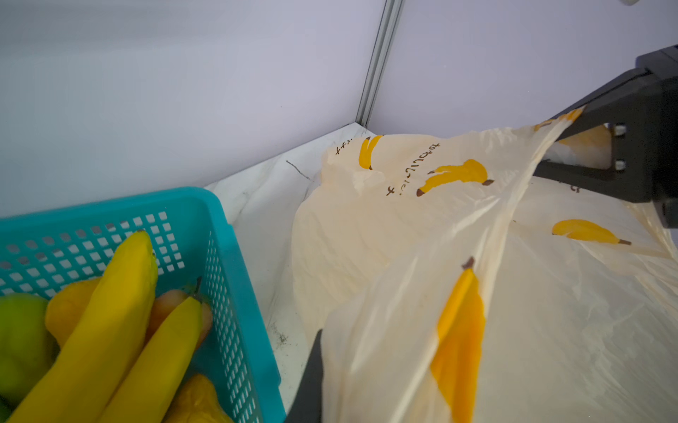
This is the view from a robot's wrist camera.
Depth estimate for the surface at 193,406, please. 0.182 m
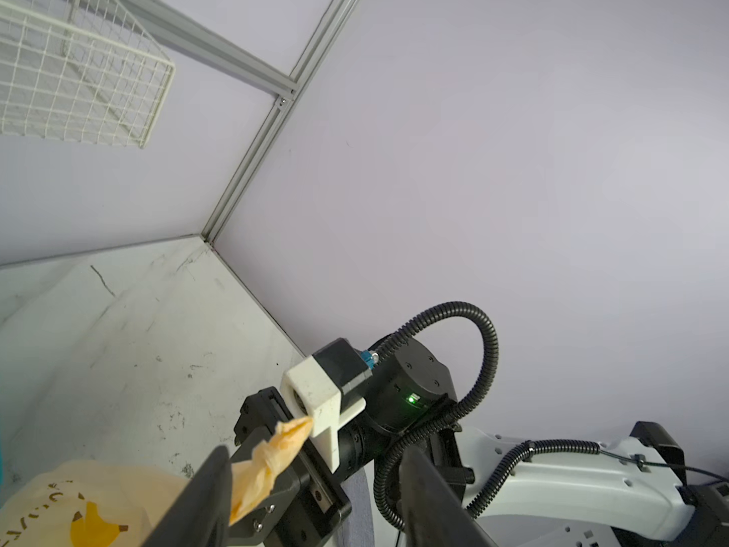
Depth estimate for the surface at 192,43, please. 0.430 m
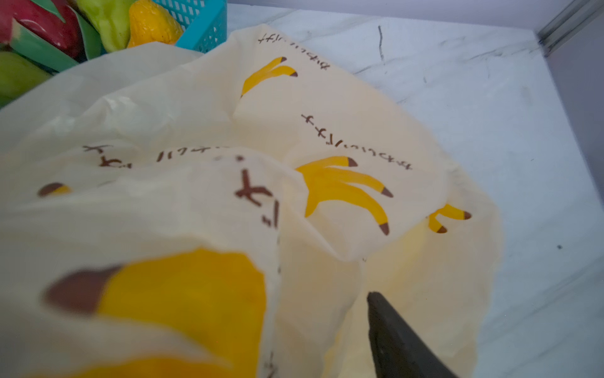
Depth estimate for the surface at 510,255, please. 0.250 m
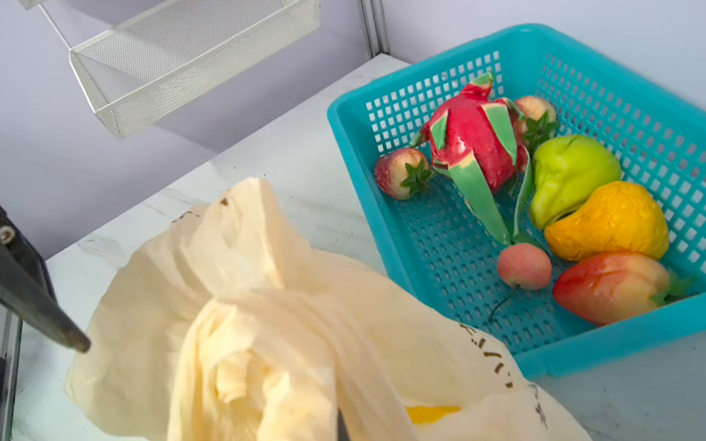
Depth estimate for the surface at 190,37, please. 0.568 m
